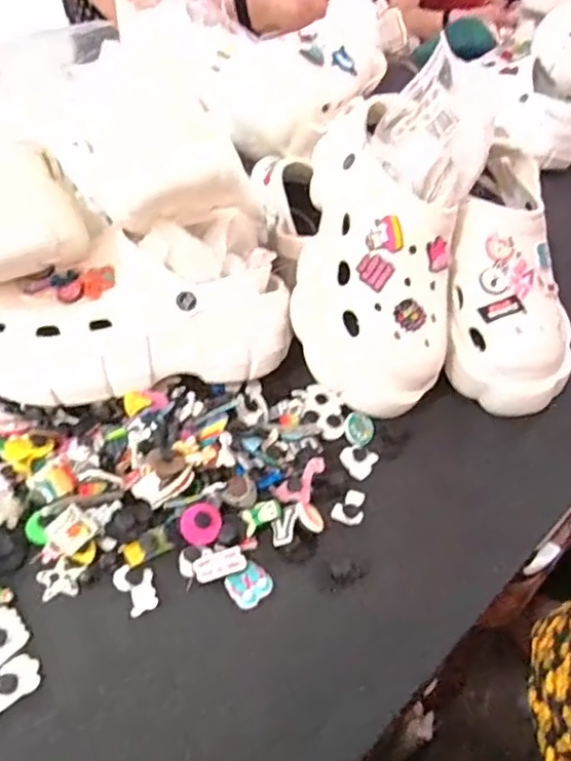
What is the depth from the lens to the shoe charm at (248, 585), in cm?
38.0
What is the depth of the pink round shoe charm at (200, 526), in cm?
39.8
